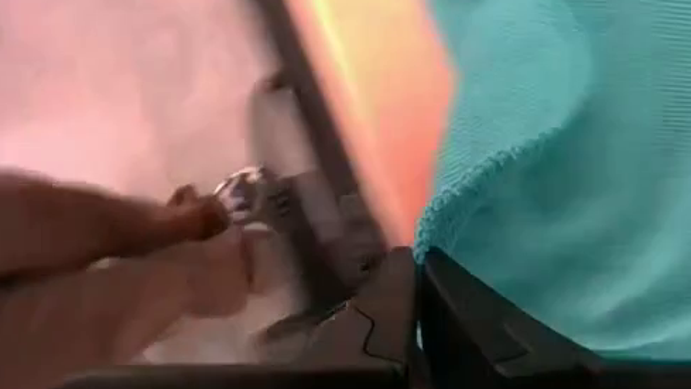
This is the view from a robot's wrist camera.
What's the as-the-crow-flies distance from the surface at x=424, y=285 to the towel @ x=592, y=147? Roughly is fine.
3 inches.
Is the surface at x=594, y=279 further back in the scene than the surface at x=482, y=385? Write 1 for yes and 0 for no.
1
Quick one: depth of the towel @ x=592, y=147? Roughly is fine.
5 inches.
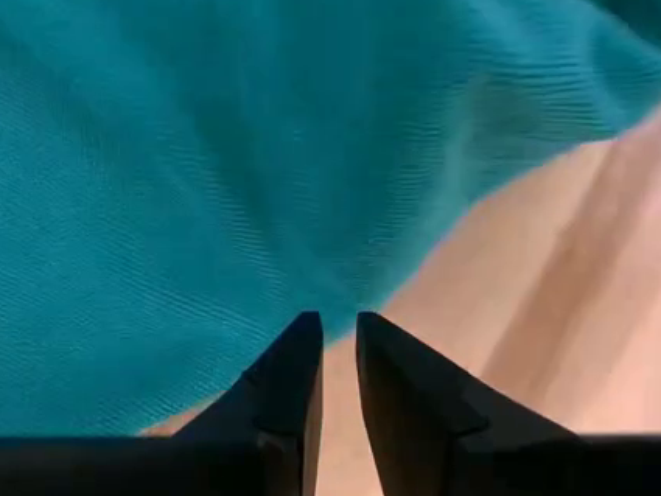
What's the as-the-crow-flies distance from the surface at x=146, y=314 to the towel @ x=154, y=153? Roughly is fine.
2 inches.
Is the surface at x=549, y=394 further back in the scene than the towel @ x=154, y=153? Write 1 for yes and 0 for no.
1
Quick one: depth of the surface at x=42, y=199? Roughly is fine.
5 inches.
